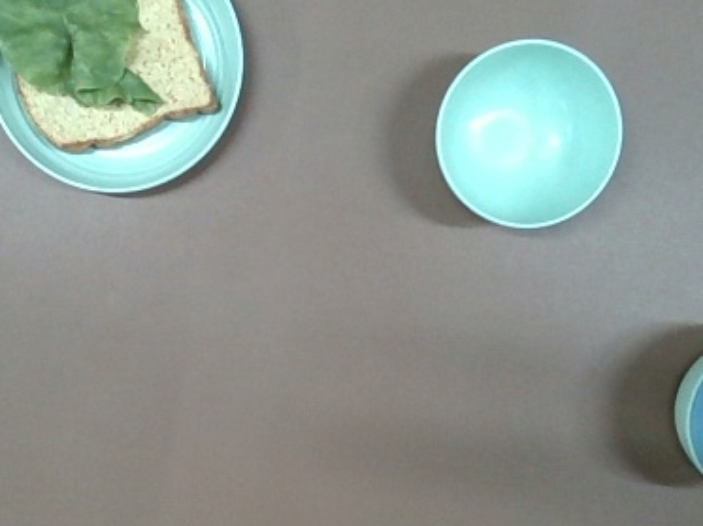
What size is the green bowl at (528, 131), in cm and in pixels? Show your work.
Real size ≈ 13.5 cm
Edges: (528, 40), (528, 227)
Size in the image = 227 − 40 = 187 px
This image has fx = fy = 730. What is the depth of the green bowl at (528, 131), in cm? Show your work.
Distance = focal length × real size / size in the image = 730 × 13.5 / 187 = 52.7 cm
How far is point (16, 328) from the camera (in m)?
0.606
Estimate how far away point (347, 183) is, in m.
0.588
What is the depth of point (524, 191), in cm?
57.1
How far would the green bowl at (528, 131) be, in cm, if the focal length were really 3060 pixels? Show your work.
Distance = focal length × real size / size in the image = 3060 × 13.5 / 187 = 220.9 cm
